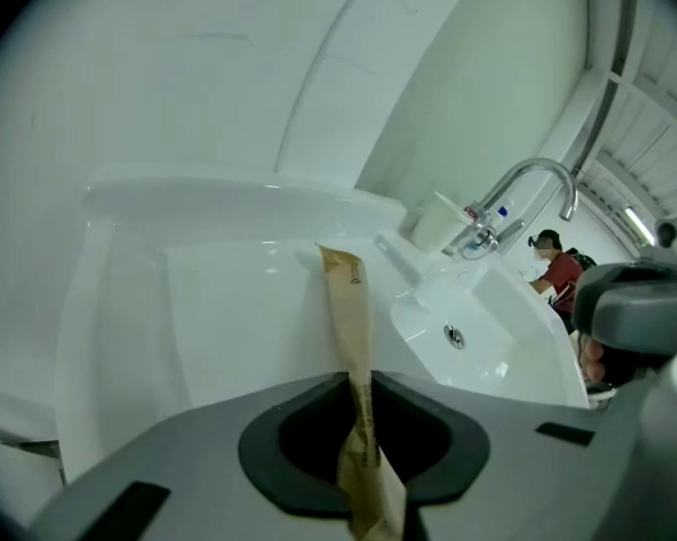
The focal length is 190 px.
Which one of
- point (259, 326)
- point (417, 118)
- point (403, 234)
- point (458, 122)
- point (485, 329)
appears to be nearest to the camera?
point (259, 326)

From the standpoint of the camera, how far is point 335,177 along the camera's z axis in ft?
0.646

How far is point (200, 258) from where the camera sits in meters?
0.121

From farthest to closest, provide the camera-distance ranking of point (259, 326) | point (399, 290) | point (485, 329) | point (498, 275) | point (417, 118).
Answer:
point (498, 275), point (485, 329), point (417, 118), point (399, 290), point (259, 326)

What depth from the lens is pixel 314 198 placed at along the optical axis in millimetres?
170

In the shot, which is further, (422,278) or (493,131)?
(493,131)

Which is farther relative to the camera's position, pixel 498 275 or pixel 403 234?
pixel 498 275

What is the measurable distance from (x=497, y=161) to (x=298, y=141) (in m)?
0.909

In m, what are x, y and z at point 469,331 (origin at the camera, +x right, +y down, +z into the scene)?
(0.323, 0.151, 0.401)

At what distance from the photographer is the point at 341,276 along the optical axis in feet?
0.457

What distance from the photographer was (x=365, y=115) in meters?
0.160

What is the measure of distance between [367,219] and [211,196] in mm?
160

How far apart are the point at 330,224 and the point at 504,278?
0.596 metres

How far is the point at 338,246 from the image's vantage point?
0.679 ft

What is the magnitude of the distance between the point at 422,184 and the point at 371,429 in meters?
0.576

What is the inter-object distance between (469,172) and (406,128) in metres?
0.403

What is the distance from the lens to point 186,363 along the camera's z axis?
75 millimetres

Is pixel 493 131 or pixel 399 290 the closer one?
pixel 399 290

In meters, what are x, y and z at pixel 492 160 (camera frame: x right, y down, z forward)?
(0.602, -0.461, 0.585)

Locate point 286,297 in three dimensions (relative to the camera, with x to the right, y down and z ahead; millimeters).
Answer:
(-37, 18, 133)

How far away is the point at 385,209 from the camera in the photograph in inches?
9.08

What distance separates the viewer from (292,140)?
0.149 metres

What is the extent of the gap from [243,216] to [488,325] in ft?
2.111
